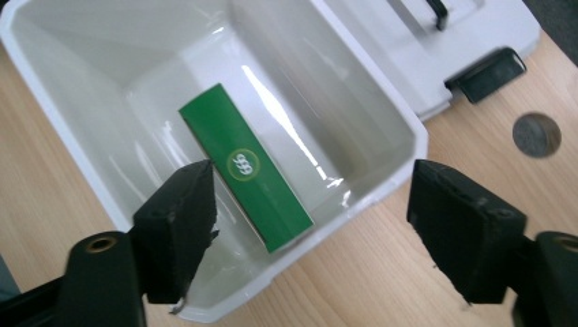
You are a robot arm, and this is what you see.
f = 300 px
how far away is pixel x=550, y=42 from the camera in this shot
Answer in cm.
31.6 centimeters.
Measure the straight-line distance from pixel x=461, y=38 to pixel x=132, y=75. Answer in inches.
12.9 inches.
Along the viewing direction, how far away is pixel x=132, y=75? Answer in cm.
29.9 centimeters.
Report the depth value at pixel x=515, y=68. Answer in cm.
27.1 centimeters.
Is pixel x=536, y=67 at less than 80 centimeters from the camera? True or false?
True.
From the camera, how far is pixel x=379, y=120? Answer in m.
0.203 meters.
